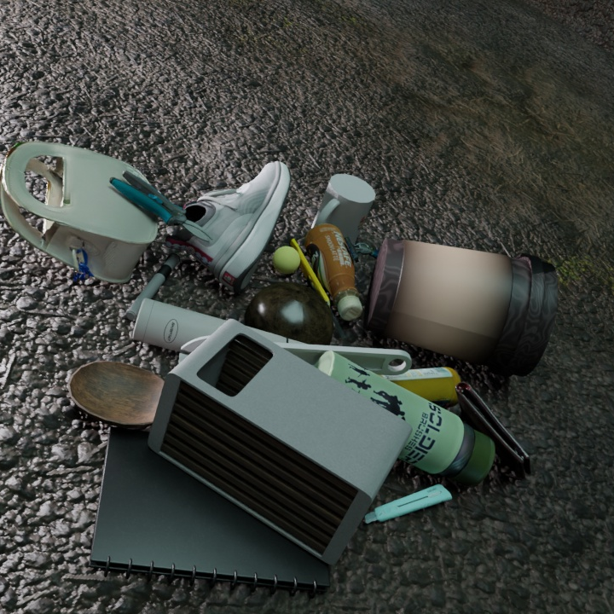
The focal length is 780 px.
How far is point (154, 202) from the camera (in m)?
1.008
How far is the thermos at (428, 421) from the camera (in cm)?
90.2
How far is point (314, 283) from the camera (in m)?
1.103
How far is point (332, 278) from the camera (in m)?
1.096
